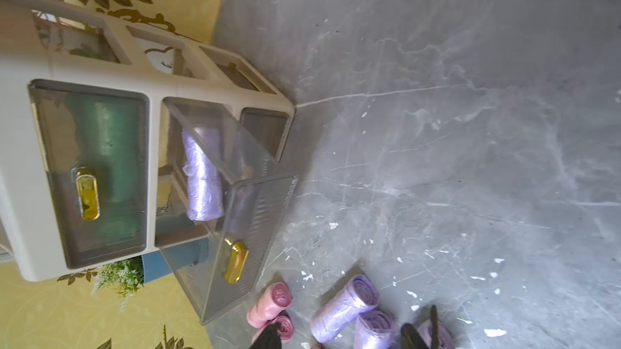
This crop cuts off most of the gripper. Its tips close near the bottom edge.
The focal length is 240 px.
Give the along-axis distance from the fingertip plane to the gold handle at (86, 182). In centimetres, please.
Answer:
13.0 centimetres
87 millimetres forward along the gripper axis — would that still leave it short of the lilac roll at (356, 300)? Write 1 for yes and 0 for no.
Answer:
1
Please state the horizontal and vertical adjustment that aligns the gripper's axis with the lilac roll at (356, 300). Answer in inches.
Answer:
0.9 inches right; 4.9 inches down
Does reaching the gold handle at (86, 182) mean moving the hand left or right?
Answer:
left
